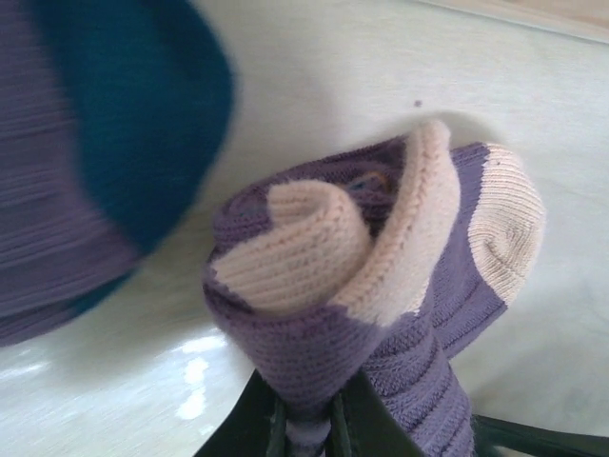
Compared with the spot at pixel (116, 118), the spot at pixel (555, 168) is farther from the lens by 3.5 inches.
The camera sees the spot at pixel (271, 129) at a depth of 4.2 inches.
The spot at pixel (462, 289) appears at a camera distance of 5.5 inches.
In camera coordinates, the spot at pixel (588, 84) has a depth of 6.1 inches.
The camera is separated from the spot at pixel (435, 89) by 4.9 inches.
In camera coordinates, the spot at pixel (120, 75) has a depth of 2.7 inches.
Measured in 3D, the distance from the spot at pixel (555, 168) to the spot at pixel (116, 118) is 6.7 inches.
